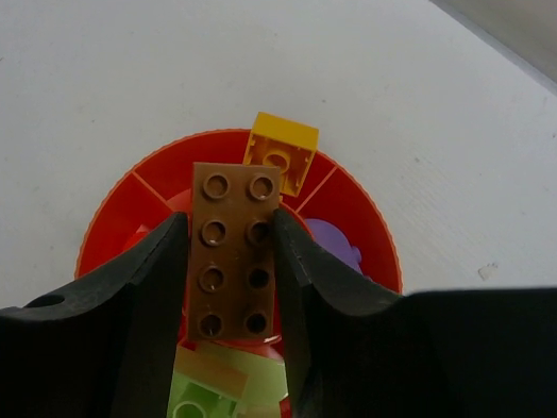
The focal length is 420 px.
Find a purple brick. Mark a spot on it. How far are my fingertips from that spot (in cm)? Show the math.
Where the fingertips would meet: at (230, 220), depth ≈ 14.9 cm
Purple brick: at (340, 245), depth ≈ 20.2 cm
Forward = object depth − fingertip depth = 20.2 − 14.9 = 5.3 cm
Right of the fingertips ≈ 5.1 cm
Down from the fingertips ≈ 1.9 cm
Straight-line distance = √(forward² + right² + down²) = √(5.3² + 5.1² + 1.9²) = 7.6 cm
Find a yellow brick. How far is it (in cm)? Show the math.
Pixel: (282, 150)
Edges: (248, 144), (311, 165)
Size in pixels = √((311 − 248)² + (165 − 144)²) = 66 px
Physical size ≈ 3.1 cm
Depth = focal length × physical size ÷ size in pixels = 420 × 3.1 ÷ 66 = 19.7 cm
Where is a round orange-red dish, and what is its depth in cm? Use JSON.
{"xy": [128, 216], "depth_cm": 21.5}
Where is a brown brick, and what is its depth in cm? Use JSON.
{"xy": [234, 248], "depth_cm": 13.9}
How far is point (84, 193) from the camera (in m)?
0.297
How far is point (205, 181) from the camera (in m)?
0.136
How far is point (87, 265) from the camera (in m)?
0.193
